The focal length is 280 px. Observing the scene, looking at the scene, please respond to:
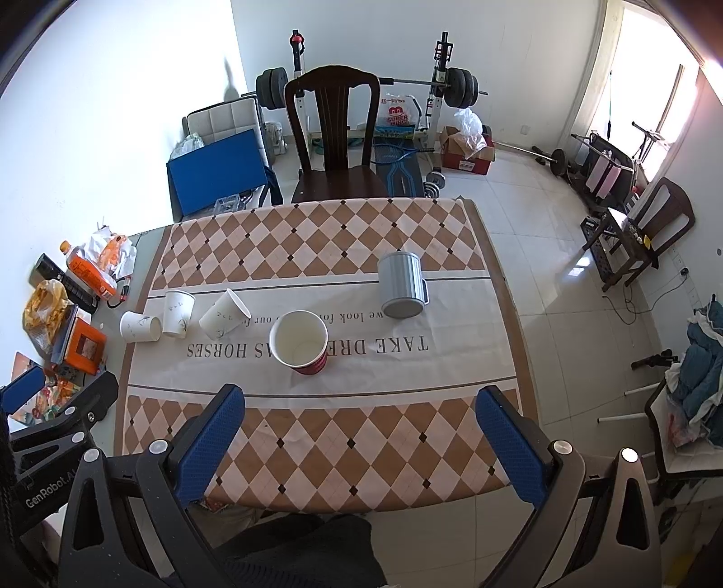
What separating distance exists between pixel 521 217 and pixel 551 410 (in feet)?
4.44

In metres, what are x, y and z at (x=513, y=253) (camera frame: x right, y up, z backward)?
(0.983, 0.347, -1.559)

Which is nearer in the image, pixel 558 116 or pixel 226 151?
pixel 226 151

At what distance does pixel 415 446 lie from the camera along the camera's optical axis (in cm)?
42.8

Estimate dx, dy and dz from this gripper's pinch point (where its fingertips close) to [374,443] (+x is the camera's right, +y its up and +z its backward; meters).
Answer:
(0.025, -0.193, -0.304)

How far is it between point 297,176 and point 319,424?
1974 mm

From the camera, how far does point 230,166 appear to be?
3.556 feet

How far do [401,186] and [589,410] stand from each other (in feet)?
5.79

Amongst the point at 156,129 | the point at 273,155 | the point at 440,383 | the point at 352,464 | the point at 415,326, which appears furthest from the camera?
the point at 273,155

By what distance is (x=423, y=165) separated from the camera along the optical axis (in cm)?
189.5

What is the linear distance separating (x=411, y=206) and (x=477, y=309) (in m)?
0.32

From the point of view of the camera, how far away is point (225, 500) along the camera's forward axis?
374 millimetres

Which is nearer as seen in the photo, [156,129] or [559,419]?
[156,129]

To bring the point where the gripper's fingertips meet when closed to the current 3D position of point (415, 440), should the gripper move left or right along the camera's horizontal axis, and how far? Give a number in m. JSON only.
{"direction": "right", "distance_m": 0.095}

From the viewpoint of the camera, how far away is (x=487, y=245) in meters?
0.63

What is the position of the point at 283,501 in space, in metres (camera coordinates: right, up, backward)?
(-0.129, -0.331, -0.381)

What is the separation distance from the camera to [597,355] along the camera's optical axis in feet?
3.96

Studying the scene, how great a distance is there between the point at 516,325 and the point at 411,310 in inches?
9.58

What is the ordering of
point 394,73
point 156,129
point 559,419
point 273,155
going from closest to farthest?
1. point 156,129
2. point 559,419
3. point 394,73
4. point 273,155

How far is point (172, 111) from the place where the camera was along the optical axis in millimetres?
867

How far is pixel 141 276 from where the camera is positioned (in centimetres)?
61.0

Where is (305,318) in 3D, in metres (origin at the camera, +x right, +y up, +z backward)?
(-0.084, -0.017, -0.435)

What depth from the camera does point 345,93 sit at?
983 millimetres

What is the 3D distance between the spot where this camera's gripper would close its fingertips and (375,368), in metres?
0.38

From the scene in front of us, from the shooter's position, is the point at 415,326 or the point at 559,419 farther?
the point at 559,419

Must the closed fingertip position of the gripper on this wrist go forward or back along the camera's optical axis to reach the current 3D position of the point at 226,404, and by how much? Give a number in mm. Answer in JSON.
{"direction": "back", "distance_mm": 31}

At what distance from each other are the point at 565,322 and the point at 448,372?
4.412 ft
